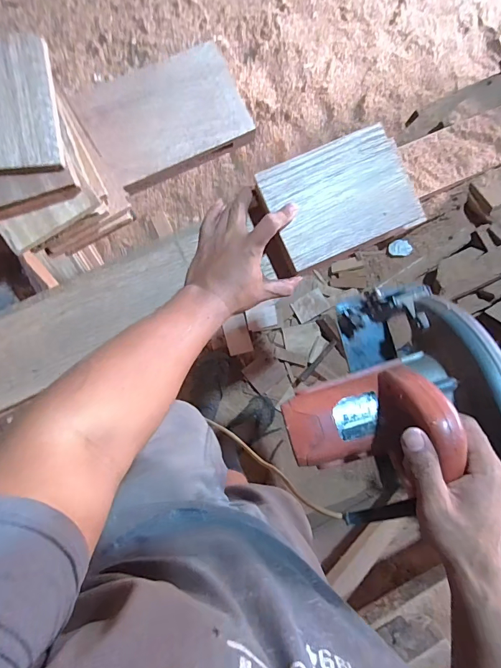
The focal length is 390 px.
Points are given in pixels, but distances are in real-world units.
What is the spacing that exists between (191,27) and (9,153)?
1.180 meters

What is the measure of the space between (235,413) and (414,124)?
1045 millimetres

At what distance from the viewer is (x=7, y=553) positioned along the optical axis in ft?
0.605

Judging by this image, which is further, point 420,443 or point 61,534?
point 420,443

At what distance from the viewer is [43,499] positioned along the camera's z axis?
219 mm

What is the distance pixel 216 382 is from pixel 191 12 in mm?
1161

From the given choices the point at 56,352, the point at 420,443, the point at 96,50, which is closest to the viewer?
the point at 420,443

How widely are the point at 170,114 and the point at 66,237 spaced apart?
0.222 meters

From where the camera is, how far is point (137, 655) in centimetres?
16.8

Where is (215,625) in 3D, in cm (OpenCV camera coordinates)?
(-1.9, 15.9, 20.0)

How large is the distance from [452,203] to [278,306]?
59.7 centimetres

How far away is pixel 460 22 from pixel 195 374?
151.0 cm

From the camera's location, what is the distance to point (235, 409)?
1312 mm

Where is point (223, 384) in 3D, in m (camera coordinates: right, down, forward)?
(-0.085, 0.178, 1.304)

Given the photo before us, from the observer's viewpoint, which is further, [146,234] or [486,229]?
[146,234]

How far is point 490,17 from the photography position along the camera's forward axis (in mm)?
1369

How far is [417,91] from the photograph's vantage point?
4.342ft

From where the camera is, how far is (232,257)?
47.8 centimetres

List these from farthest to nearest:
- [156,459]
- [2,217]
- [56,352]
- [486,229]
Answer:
[486,229]
[156,459]
[56,352]
[2,217]

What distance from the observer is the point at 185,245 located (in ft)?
1.769

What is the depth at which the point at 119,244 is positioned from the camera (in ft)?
4.299

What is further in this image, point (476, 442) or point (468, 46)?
point (468, 46)

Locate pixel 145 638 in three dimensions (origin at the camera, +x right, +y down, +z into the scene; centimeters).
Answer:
(-5.1, 14.9, 18.1)
